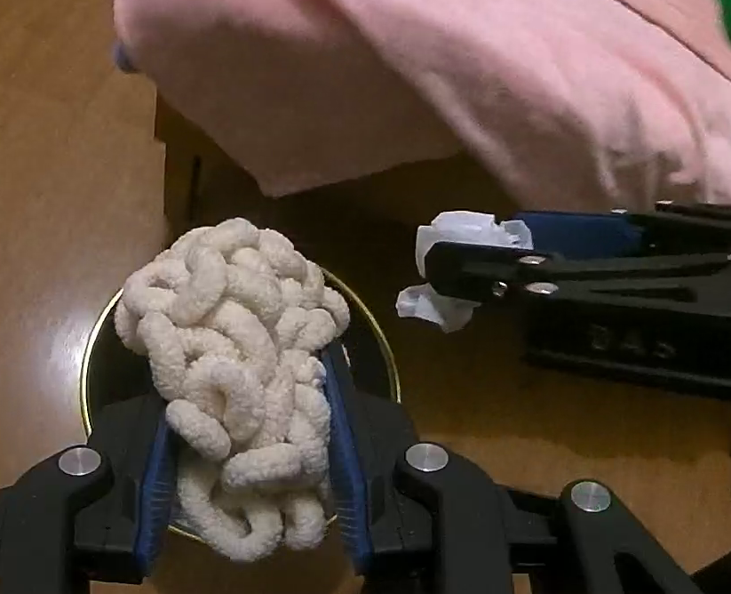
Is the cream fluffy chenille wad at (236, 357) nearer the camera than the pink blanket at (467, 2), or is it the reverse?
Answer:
the cream fluffy chenille wad
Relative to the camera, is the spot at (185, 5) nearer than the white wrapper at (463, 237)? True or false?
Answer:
false
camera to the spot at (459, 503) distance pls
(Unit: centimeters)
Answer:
~7.5 cm
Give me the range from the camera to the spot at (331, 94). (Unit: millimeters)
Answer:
~363 mm
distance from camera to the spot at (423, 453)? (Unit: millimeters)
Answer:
~83 mm
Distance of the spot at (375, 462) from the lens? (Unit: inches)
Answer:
~3.3 in
